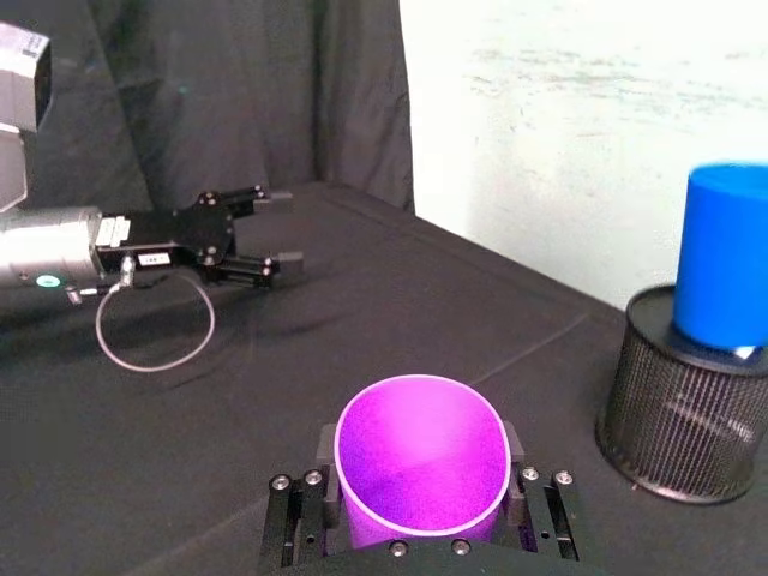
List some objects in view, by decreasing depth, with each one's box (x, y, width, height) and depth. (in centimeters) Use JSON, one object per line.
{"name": "black mesh pen holder", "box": [596, 287, 172, 217], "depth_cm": 24.5}
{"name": "blue cup", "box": [674, 163, 94, 186], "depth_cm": 22.7}

